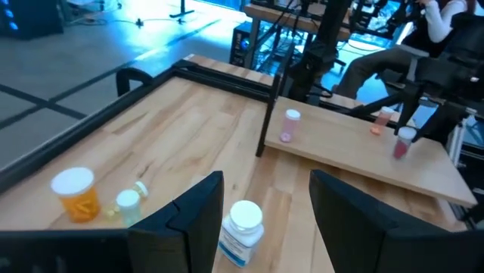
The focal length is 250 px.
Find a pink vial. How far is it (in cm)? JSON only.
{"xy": [293, 114], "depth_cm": 44.7}
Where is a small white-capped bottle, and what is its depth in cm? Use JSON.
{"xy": [243, 227], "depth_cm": 27.9}
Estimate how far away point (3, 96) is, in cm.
181.4
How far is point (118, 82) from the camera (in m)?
0.630
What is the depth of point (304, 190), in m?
0.451
